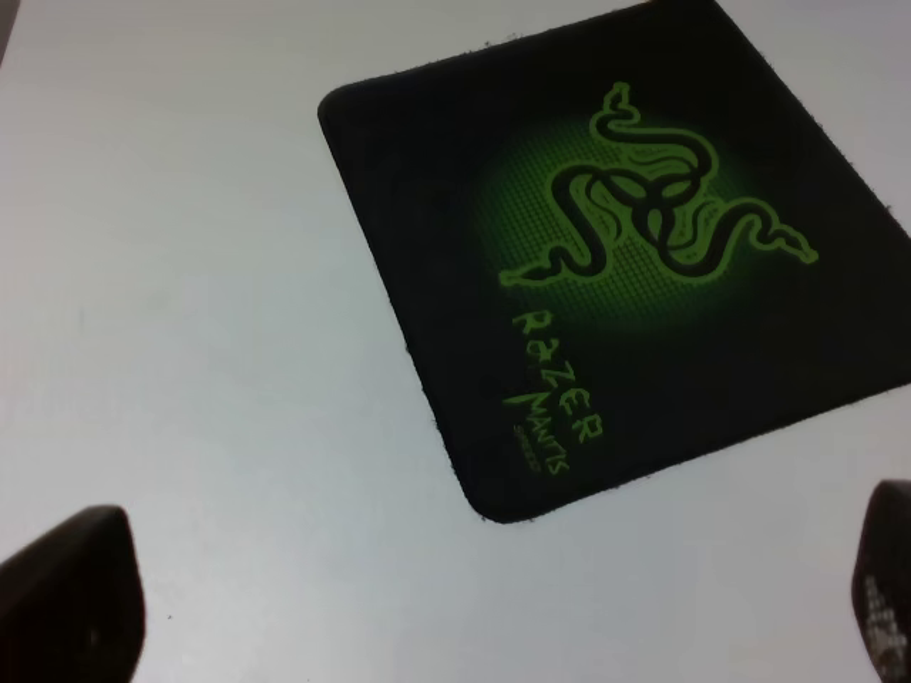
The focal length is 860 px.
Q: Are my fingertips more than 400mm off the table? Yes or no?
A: no
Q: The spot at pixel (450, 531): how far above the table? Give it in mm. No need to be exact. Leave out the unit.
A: 0
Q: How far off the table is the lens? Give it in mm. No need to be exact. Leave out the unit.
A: 353
